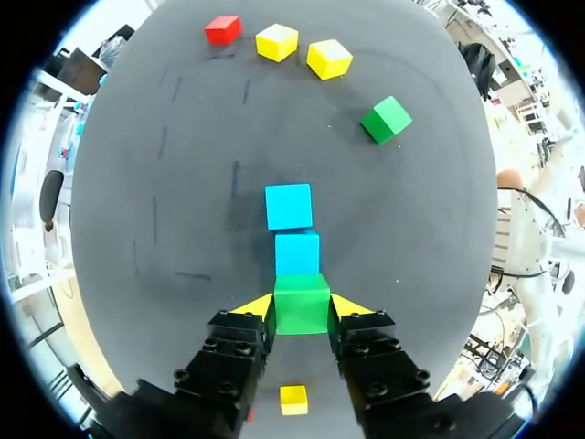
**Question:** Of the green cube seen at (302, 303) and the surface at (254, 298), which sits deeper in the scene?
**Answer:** The surface at (254, 298) is farther.

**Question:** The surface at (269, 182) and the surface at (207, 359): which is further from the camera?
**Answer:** Looks like the surface at (269, 182).

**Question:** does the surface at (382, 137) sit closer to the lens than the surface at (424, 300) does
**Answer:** Yes

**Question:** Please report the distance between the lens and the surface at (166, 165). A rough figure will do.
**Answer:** It's about 0.14 metres away.

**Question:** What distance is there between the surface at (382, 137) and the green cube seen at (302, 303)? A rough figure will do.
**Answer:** Best guess: 0.15 metres.

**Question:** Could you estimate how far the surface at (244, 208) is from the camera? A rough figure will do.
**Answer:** It's about 0.15 metres away.

